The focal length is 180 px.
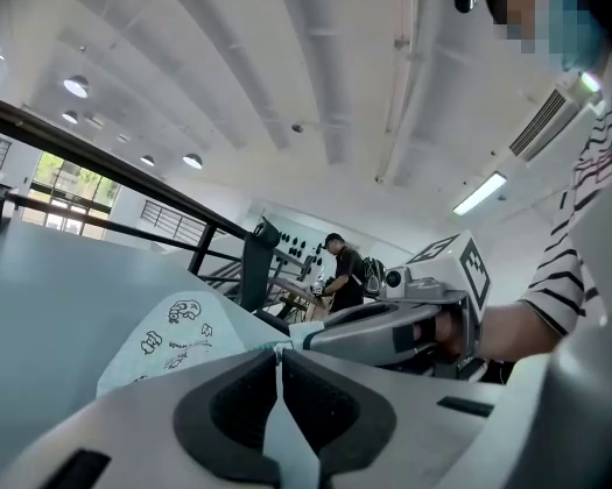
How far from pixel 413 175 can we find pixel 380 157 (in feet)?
2.706

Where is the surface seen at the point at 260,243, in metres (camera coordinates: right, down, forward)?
(-0.315, -0.007, 1.201)

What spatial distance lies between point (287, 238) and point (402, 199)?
3.638 m

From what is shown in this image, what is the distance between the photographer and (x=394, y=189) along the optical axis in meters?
4.055

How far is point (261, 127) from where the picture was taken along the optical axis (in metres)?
4.066

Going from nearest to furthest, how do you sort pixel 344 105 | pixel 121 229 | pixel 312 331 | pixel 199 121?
pixel 312 331, pixel 121 229, pixel 344 105, pixel 199 121

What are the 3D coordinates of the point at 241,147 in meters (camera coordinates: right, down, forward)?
(-1.918, -3.122, 5.022)

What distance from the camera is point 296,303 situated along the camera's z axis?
149.2 centimetres

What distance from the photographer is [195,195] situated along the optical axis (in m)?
5.294

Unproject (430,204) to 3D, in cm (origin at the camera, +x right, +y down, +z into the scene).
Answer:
(292.9, -98.1, 380.3)

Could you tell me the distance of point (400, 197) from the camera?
399.3 centimetres

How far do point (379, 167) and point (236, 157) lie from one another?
4191mm

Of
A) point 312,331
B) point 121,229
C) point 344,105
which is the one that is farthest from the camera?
point 344,105

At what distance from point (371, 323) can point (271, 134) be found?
501.0 cm

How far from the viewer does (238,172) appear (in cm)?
502.6

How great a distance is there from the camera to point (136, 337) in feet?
0.402

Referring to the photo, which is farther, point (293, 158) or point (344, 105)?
point (293, 158)

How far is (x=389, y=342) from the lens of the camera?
10.5 cm

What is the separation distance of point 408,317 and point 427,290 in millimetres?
39

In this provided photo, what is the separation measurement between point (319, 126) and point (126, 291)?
411.0 centimetres

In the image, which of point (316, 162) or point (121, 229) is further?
point (316, 162)

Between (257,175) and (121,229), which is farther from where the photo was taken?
(257,175)

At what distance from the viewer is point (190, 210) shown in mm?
772
